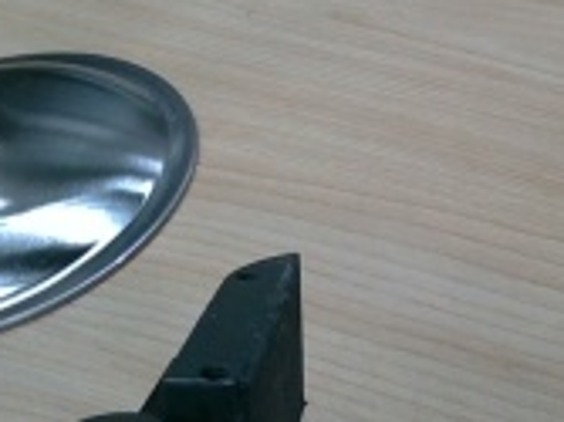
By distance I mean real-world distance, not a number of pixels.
Operator: From the spot at pixel <25, 386>, how far is the spot at pixel <440, 322>?
Robot: roughly 11.5 cm
Operator: Work out how far the spot at pixel <25, 386> is from the camera's viewpoint.
Robot: roughly 20.9 cm
Operator: How distant is the spot at pixel <292, 312> from the spot at pixel <413, 325>?
Robot: roughly 11.1 cm
Operator: What's the z-distance of the spot at pixel <413, 325> from the camera?
Robot: roughly 20.2 cm
Operator: Can you see whether the spot at pixel <440, 322> or the spot at pixel <477, 140> is farther from the camera?
Robot: the spot at pixel <477, 140>
Operator: From the camera's point of view, which is nearer: the spot at pixel <292, 312> or the spot at pixel <248, 75>?
Robot: the spot at pixel <292, 312>
Operator: Tell me how far it is between the spot at pixel <477, 140> and the spot at pixel <535, 298>.
Robot: roughly 7.3 cm
Operator: depth from camera for the spot at pixel <535, 298>
Robot: roughly 20.1 cm
